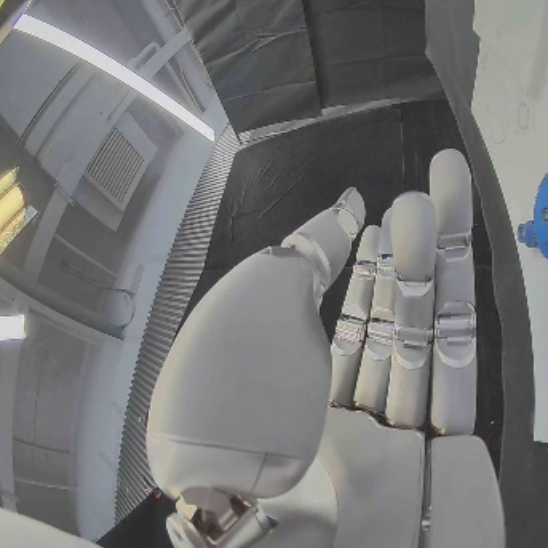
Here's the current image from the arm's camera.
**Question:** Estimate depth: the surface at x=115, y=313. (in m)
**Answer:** The surface at x=115, y=313 has a depth from the camera of 1.493 m.

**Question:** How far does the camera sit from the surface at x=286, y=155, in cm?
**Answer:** The surface at x=286, y=155 appears at a camera distance of 113.4 cm.

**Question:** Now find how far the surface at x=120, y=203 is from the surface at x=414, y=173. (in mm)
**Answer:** A string stretched from the surface at x=414, y=173 to the surface at x=120, y=203 would measure 2144 mm.

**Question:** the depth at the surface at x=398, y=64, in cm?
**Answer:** In camera coordinates, the surface at x=398, y=64 has a depth of 79.0 cm.

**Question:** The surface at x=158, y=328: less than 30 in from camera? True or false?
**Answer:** false

